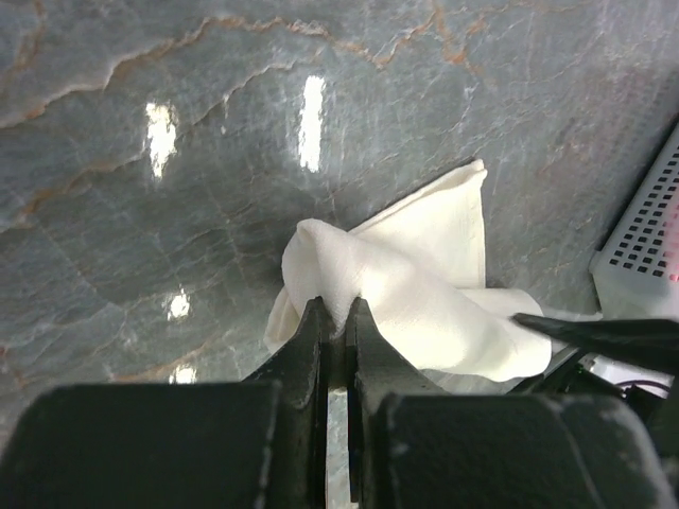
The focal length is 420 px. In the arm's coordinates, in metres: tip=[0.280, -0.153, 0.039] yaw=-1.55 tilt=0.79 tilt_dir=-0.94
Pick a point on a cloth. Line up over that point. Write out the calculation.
Cloth: pixel (401, 267)
Where the gripper would land: (289, 273)
Error right in the picture ≈ 0.041 m
Error up in the picture ≈ -0.001 m
Picture right, in the arm's axes = (cos(yaw), sin(yaw)) = (cos(-1.55), sin(-1.55)) = (0.021, -1.000)
Picture up, in the arm's axes = (-sin(yaw), cos(yaw)) = (1.000, 0.021)
Move = error right × picture right + error up × picture up = 0.041 × (0.021, -1.000) + (-0.001) × (1.000, 0.021) = (0.000, -0.041) m
Target = tip + move = (0.280, -0.153) + (0.000, -0.041) = (0.280, -0.194) m
Length of the move = √(0.000² + (-0.041)²) = 0.041 m
Lined up already (within 0.02 m)? 0.041 ≥ 0.02, so no
